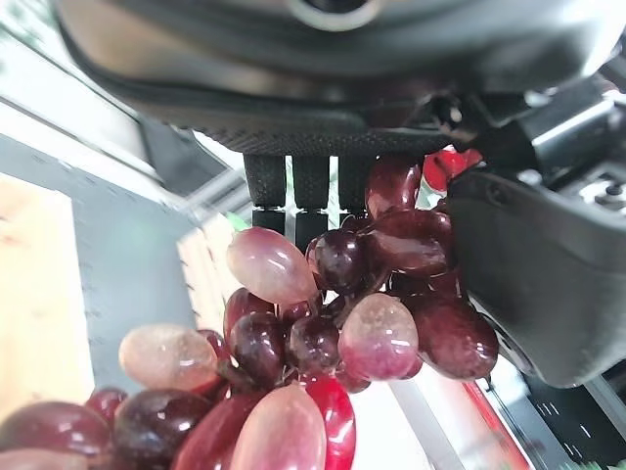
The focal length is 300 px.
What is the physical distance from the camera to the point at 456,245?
72 mm

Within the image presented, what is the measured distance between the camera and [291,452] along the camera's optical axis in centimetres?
6.1

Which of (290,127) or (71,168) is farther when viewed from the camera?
(71,168)

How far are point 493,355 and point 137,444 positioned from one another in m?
0.080

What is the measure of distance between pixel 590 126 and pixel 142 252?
28.32 inches

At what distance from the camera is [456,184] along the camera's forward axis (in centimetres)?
6.5

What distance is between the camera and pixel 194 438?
2.53 inches

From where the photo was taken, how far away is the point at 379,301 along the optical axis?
0.075 metres

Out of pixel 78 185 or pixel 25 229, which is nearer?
pixel 25 229

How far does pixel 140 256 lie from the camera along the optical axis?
24.08 inches

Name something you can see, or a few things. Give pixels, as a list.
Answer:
- red grapes (323, 324)

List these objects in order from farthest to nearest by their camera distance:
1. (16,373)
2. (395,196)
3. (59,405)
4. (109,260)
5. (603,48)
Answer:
(109,260) → (16,373) → (395,196) → (59,405) → (603,48)

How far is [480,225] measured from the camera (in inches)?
2.47

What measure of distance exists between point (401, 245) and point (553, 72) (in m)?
0.045

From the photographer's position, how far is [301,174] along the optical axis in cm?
11.9

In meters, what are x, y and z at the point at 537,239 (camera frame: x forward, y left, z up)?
(0.053, -0.037, 0.001)

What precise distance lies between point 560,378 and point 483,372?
15 mm

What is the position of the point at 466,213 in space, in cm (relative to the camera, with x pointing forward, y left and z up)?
(6.5, -3.0, 0.7)
